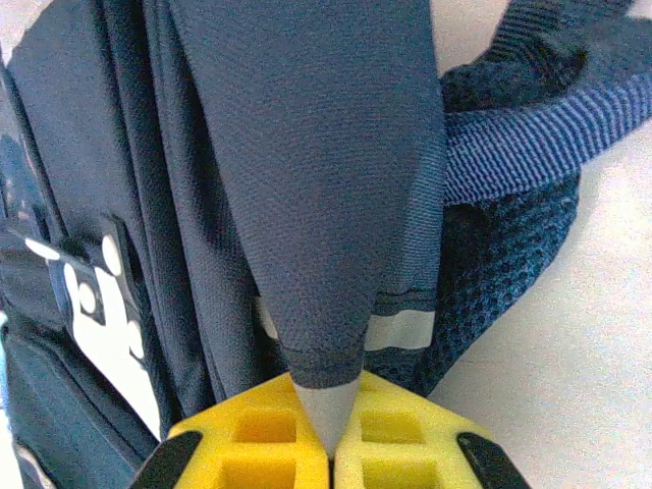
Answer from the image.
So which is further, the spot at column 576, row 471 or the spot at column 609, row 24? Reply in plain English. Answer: Given the spot at column 576, row 471 and the spot at column 609, row 24, the farther one from the lens is the spot at column 576, row 471.
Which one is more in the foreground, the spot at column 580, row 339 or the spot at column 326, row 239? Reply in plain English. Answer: In the depth comparison of the spot at column 580, row 339 and the spot at column 326, row 239, the closer one is the spot at column 326, row 239.
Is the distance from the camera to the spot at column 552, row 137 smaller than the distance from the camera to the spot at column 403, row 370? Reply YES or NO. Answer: YES.
